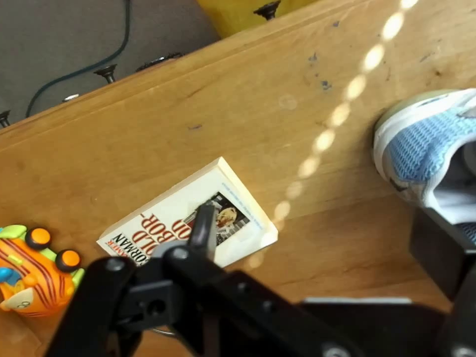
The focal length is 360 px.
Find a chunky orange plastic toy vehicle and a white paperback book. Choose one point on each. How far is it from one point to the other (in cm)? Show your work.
Chunky orange plastic toy vehicle: at (36, 275), depth: about 41.5 cm
White paperback book: at (159, 223), depth: about 39.2 cm
Gap across the image: about 15.9 cm
Depth gap = 41.5 - 39.2 = 2.3 cm
Straight-line distance = sqrt(gap across the image^2 + depth gap^2) = sqrt(15.9^2 + 2.3^2) = 16.1 cm
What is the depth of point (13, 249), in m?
0.417
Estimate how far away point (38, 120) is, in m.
0.391
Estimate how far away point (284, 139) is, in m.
0.352
